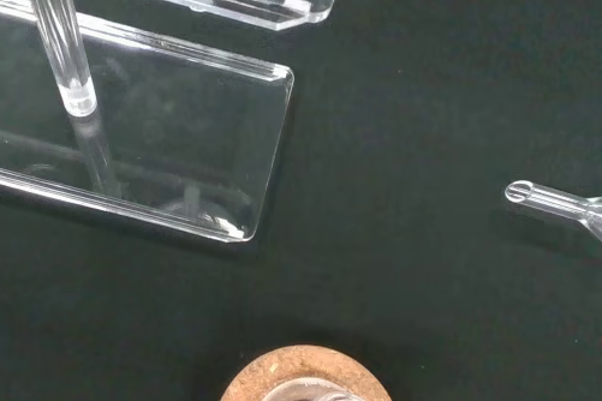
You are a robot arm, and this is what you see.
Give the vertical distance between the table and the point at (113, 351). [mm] ~0 millimeters
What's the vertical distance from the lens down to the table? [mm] ~337 millimeters
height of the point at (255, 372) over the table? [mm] ~27 millimeters
